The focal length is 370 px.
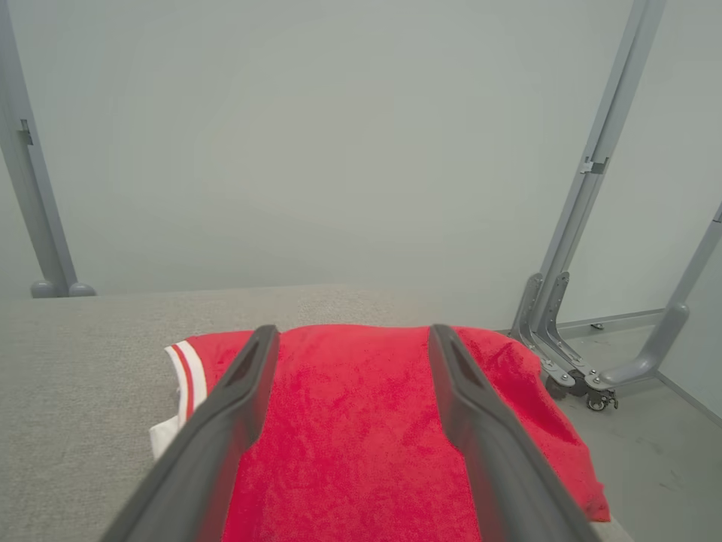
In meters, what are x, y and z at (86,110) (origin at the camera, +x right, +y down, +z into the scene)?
(-0.402, -0.236, 0.535)

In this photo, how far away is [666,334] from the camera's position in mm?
779

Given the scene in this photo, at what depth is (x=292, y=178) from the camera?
2.165ft

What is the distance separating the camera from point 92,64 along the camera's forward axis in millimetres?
516

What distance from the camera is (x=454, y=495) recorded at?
0.153 metres

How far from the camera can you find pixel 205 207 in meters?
0.638

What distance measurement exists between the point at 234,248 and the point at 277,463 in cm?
57.1

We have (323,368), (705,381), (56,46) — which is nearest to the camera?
(323,368)

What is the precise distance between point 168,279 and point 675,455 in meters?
1.014

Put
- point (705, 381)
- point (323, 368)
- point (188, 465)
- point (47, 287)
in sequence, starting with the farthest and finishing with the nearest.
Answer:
point (705, 381)
point (47, 287)
point (323, 368)
point (188, 465)

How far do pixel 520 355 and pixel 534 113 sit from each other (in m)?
0.673

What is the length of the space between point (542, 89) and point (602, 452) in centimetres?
68.4

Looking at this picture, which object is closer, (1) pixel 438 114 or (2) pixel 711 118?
(1) pixel 438 114

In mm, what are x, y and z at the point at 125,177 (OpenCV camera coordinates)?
(-376, -150, 584)

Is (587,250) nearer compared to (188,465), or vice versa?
(188,465)

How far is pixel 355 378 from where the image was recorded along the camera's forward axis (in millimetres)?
195

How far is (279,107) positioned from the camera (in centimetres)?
60.8

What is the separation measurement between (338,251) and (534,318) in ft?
1.819

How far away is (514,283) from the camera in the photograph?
2.966 feet

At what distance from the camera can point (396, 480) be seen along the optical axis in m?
0.155

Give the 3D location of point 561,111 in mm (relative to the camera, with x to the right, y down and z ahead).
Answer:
(384, -306, 748)

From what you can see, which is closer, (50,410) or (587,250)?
(50,410)

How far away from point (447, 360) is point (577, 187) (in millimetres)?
884
